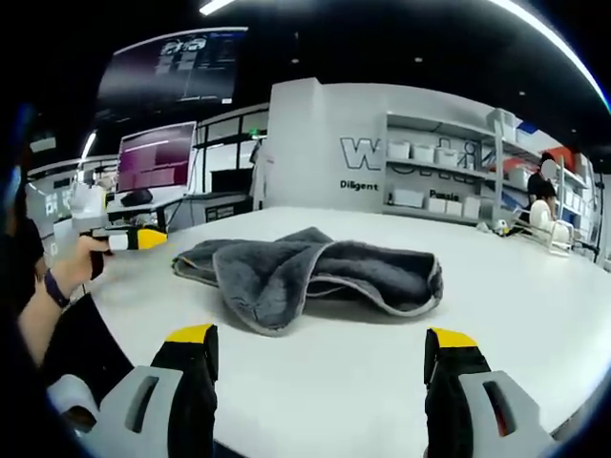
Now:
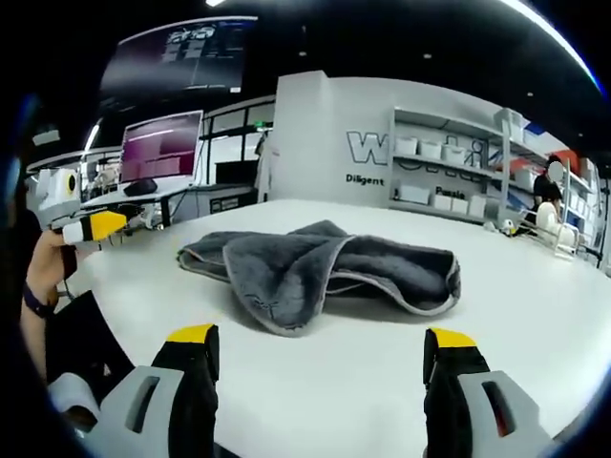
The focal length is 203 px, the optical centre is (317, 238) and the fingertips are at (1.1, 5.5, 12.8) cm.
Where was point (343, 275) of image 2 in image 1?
[323, 278]
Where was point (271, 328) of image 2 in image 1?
[255, 329]
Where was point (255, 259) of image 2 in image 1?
[242, 264]
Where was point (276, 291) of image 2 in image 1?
[260, 294]
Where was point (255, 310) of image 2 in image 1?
[241, 312]
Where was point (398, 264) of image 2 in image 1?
[377, 267]
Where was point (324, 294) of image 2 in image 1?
[304, 296]
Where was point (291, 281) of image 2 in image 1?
[274, 285]
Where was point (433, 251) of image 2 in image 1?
[414, 254]
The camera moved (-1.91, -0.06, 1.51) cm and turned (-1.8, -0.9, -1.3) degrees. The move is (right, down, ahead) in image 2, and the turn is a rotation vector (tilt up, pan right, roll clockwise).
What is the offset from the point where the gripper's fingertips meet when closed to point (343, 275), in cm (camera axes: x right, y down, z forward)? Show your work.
Match in image 1: (323, 278)
Lens distortion: small
Without the rotation = (323, 278) rotated by (1.8, 0.9, 1.3) degrees = (325, 272)
Parallax in x = 325 - 343 = -18 px
Pixels from centre = 325 - 317 = 8 px
Depth = (focal length * move right - pixels from centre * move ahead) / parallax = (203 * (-1.91) - 8 * 1.51) / (-18) = (-387.73 - 12.08) / (-18) = -399.81 / (-18) = 22.2 cm
Right of the camera ≈ 2.9 cm
Down from the camera ≈ 4.2 cm
From the fingertips = (right, down, depth) - fingertips = (2.9, 4.2, 22.2) - (1.1, 5.5, 12.8) = (1.8, -1.3, 9.4) cm
Between the fingers? no
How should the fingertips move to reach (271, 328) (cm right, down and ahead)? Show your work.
Match in image 1: (255, 329)
Lens distortion: too large to triangulate
Depth by eye ≈ 18.1 cm
Right of the camera ≈ -4.5 cm
Down from the camera ≈ 8.9 cm
From the fingertips = (right, down, depth) - fingertips = (-4.5, 8.9, 18.1) - (1.1, 5.5, 12.8) = (-5.6, 3.4, 5.3) cm
Between the fingers? no
